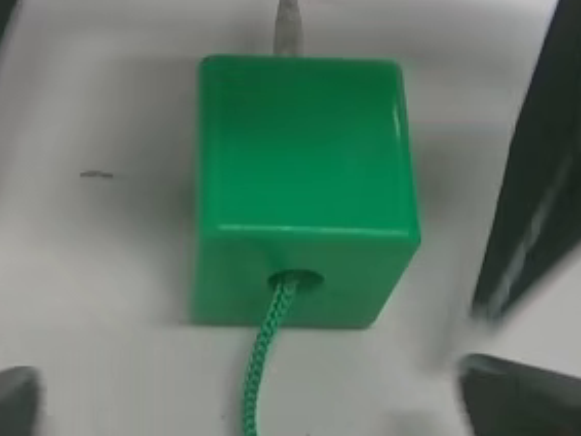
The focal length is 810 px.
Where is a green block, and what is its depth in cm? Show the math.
Position in the image: (304, 157)
Opposite edges: (304, 326), (311, 59)
Apparent size = √((311 − 304)² + (326 − 59)²) = 267 px
Actual size ≈ 3.8 cm
Distance from the camera = focal length × actual size / apparent size = 810 × 3.8 / 267 = 11.5 cm
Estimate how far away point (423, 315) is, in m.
0.123
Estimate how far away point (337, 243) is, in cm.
10.1
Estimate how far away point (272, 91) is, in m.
0.109
